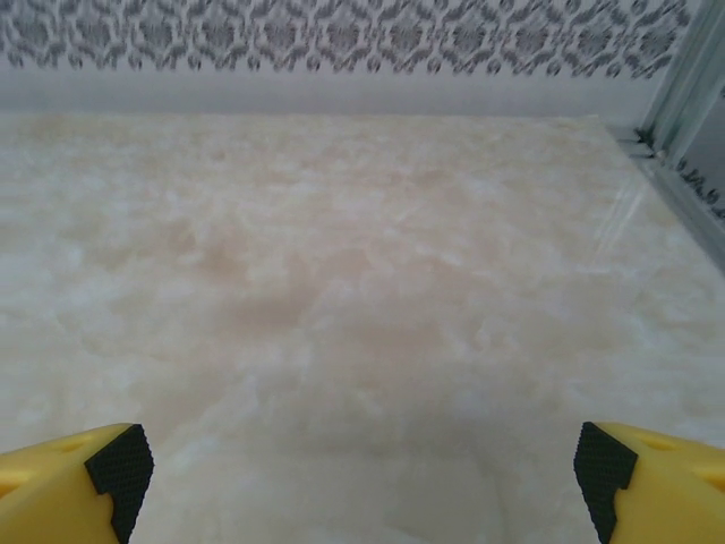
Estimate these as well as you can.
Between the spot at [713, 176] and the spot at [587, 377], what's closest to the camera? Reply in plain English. the spot at [587, 377]
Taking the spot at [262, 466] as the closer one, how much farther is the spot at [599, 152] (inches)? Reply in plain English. Roughly 8.1in.
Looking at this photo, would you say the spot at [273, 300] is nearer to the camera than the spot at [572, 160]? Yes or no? Yes.
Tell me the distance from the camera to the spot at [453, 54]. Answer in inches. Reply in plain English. Somewhere near 17.2in.
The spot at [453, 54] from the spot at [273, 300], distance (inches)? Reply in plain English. About 12.5in apart.
